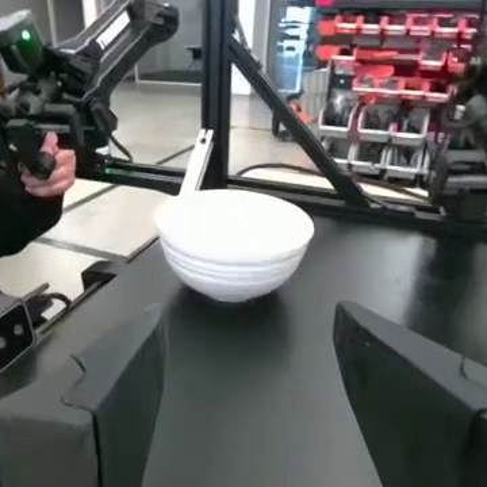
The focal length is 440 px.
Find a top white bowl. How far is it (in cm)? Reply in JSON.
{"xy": [225, 225], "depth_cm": 45.0}
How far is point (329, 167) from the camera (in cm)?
61.6
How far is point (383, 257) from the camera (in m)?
0.506
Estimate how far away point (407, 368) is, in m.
0.073
